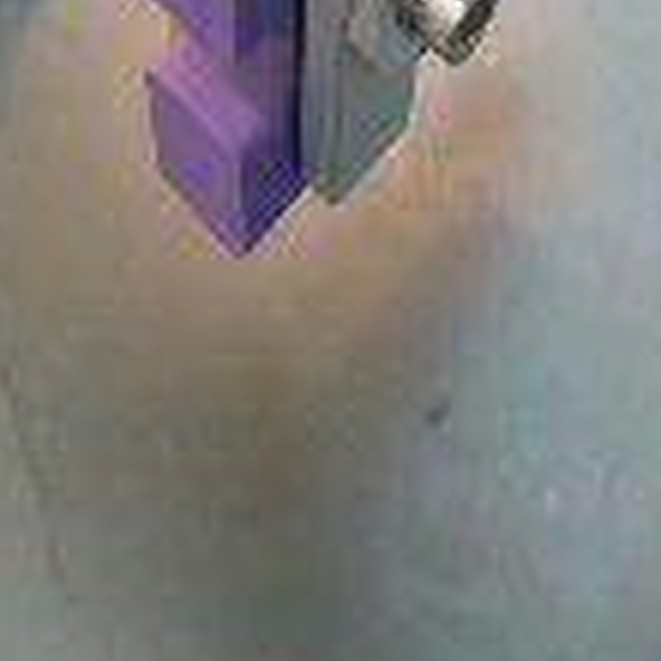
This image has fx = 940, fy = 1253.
Question: Work out how far the spot at pixel x=609, y=399 is from the camera's viewpoint. Answer in centimeters. Roughly is fine. Leave out the unit.
Answer: 19

Question: Which one is closer up, the spot at pixel x=87, y=525 or the spot at pixel x=93, y=219?
Answer: spot at pixel x=87, y=525

Question: I want to know how far the spot at pixel x=171, y=639 is from the spot at pixel x=609, y=399. Answer in centimeters. Roughly is fine. Leave out the unit.
Answer: 9

Question: How much distance separates the camera from the spot at pixel x=309, y=651? Answer in centimeters. Roughly is fine. Leave out the unit.
Answer: 17

Question: What distance separates the spot at pixel x=171, y=639 from the camera? Answer in centimeters. Roughly is fine. Leave out the unit.
Answer: 17

Question: What depth does the camera see the spot at pixel x=111, y=555 at? Answer in centimeters. Roughly is fine. Leave out the unit.
Answer: 17

